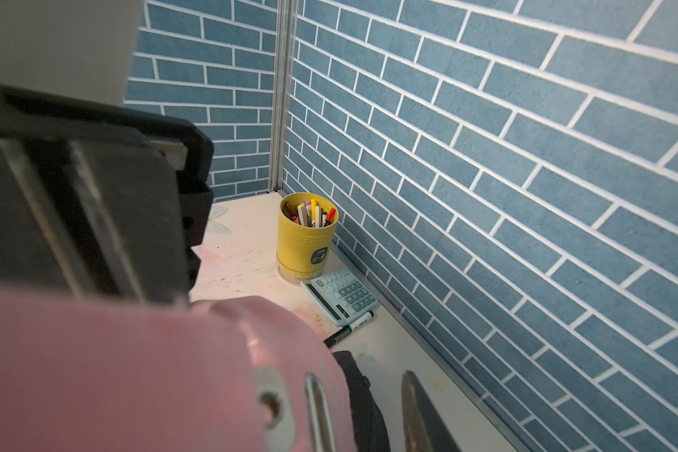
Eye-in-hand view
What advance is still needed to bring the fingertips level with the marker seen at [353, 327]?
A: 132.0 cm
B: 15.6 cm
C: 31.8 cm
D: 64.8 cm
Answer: C
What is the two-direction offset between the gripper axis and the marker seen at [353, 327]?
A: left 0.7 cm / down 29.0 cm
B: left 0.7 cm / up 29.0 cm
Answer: A
